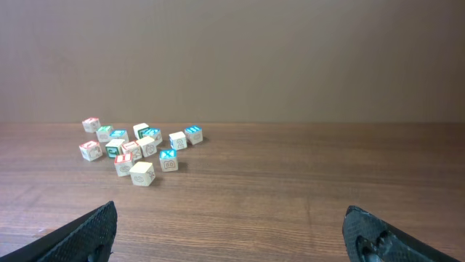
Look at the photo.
[request] What's the forward offset of the red-lettered cube near (123, 160) from the fingertips along the tool axis? Use a full sentence.
[reply] Measured along the approach axis, the fingertips are short of the red-lettered cube near (123, 160) by 0.300 metres.
[request] Give me the side offset to the red-lettered cube near (123, 160), measured from the fingertips. Use a full sentence.
[reply] For the fingers to line up with the red-lettered cube near (123, 160), the hand should shift 0.199 metres to the left.
